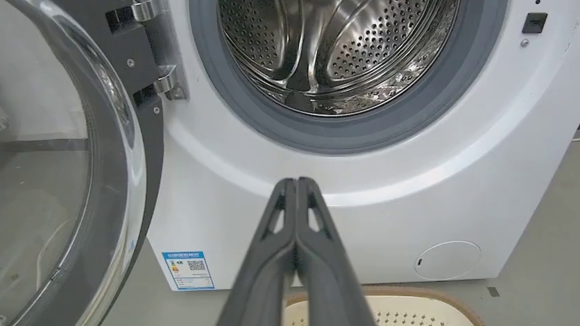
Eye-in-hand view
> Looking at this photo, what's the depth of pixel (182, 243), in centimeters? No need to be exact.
~54 cm
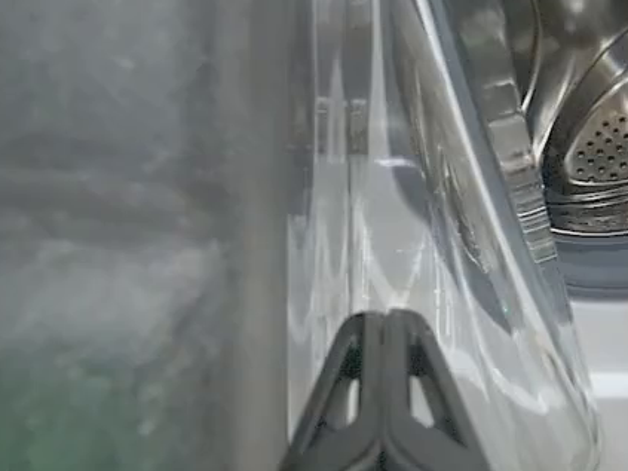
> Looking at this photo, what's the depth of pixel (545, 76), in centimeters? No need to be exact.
~83 cm
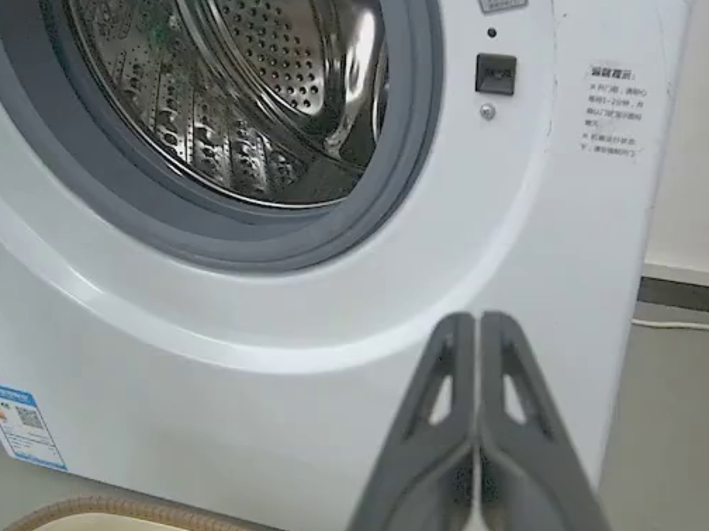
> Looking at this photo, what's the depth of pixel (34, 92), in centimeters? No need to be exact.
~53 cm
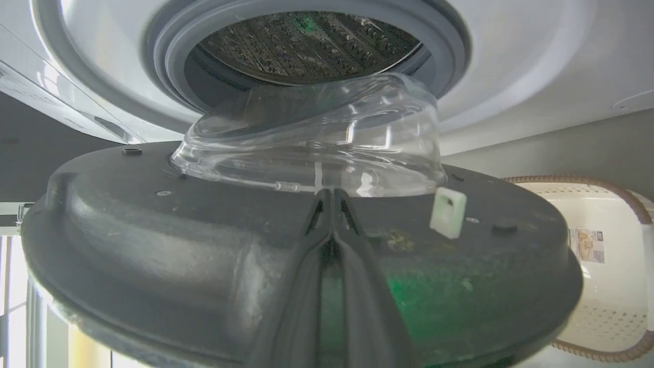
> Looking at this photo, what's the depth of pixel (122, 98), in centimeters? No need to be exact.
~29 cm
